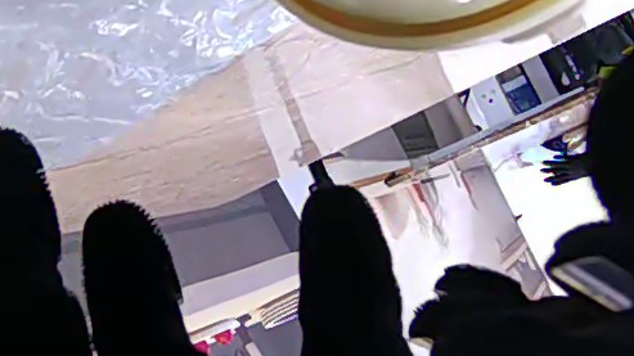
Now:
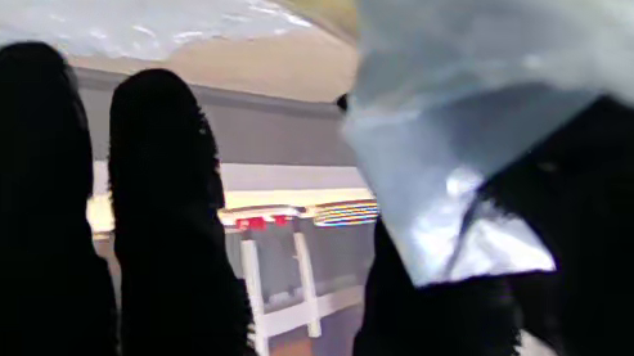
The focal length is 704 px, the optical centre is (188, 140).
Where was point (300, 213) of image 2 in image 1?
[244, 323]
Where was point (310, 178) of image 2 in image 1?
[246, 281]
